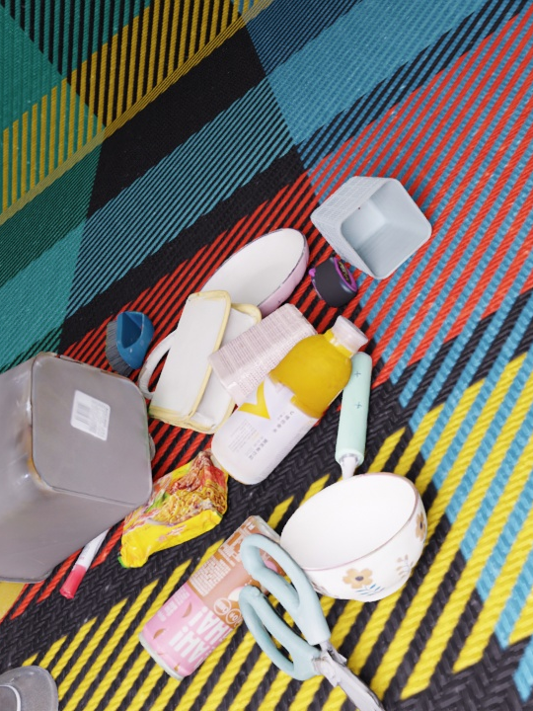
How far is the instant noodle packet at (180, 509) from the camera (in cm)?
95.5
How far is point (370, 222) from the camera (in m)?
1.031
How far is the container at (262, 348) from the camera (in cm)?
97.3
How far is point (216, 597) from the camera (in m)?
0.755
